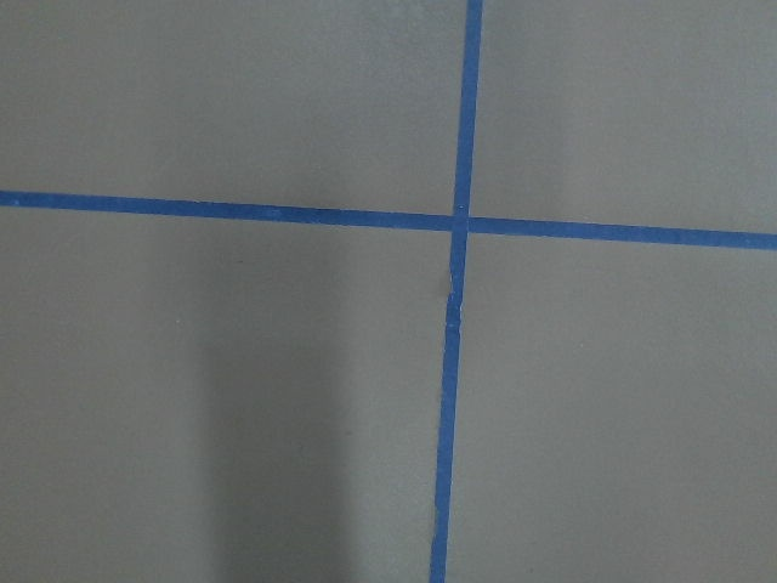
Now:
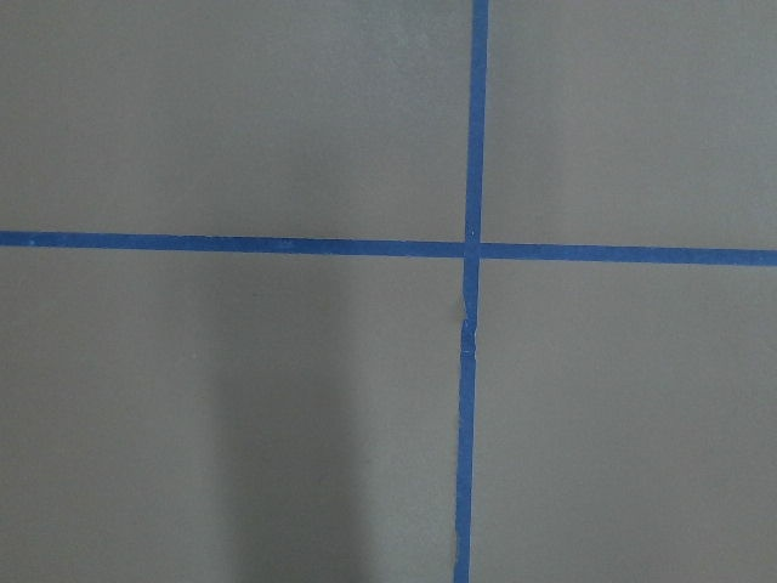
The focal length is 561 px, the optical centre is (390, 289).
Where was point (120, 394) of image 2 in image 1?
[102, 358]
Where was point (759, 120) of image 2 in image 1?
[750, 103]
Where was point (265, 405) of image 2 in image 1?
[247, 373]
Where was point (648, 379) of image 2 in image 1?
[632, 358]
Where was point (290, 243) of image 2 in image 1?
[278, 211]
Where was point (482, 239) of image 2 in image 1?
[470, 213]
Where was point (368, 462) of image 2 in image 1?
[349, 433]
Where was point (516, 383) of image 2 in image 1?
[500, 358]
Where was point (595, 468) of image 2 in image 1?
[576, 445]
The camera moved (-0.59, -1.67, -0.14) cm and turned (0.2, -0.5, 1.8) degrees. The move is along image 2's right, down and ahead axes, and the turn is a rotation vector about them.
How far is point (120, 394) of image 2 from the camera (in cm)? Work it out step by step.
Match in image 1: (102, 358)
Lens distortion: small
Without the rotation = (102, 358) rotated by (-0.2, 0.5, -1.8) degrees = (110, 369)
Shift in y = 369 - 394 = -25 px
Pixels from centre = 369 - 289 = 80 px
Depth = (focal length · move down - pixels from centre · move ahead) / shift = (561 · (-1.67) - 80 · (-0.14)) / (-25) = (-936.87 - (-11.2)) / (-25) = -925.67 / (-25) = 37.0 cm
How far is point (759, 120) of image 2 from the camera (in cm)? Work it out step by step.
Match in image 1: (750, 103)
Lens distortion: small
Without the rotation = (750, 103) rotated by (-0.2, 0.5, -1.8) degrees = (750, 93)
Shift in y = 93 - 120 = -27 px
Pixels from centre = 93 - 289 = -196 px
Depth = (focal length · move down - pixels from centre · move ahead) / shift = (561 · (-1.67) - (-196) · (-0.14)) / (-27) = (-936.87 - 27.44) / (-27) = -964.31 / (-27) = 35.7 cm
